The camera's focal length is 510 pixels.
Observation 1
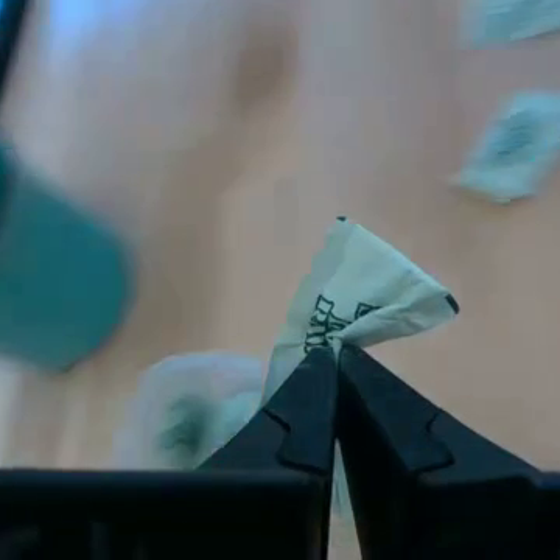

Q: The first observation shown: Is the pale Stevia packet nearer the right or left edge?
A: right
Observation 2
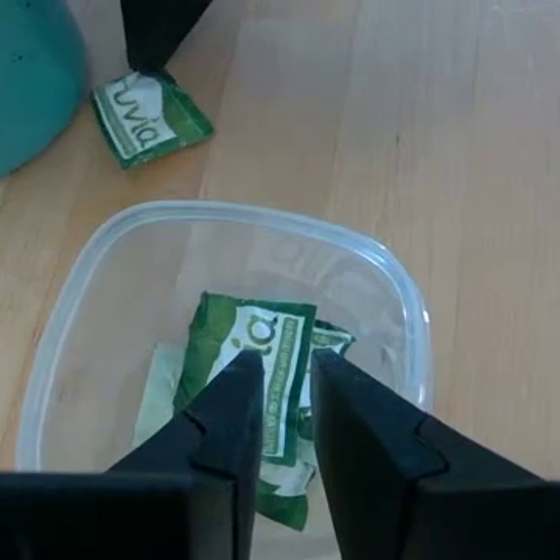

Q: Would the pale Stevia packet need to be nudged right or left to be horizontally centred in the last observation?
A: right
